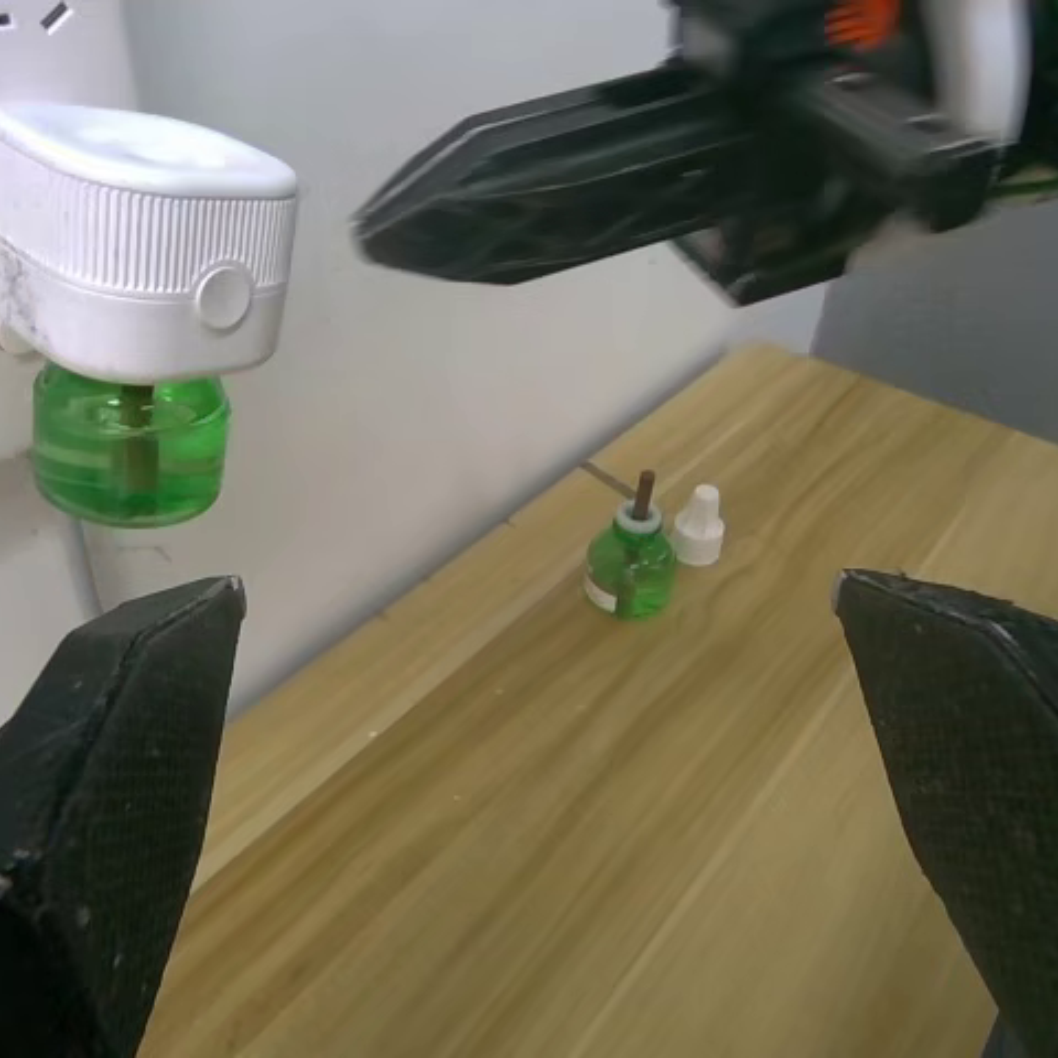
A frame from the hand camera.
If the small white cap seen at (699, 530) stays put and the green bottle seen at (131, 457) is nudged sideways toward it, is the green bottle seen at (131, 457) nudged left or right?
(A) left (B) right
B
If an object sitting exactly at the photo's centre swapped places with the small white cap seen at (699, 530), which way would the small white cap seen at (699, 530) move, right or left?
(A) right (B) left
B
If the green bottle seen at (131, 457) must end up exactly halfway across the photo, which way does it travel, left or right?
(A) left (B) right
B
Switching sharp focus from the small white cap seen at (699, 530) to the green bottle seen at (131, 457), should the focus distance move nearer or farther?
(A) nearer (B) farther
A
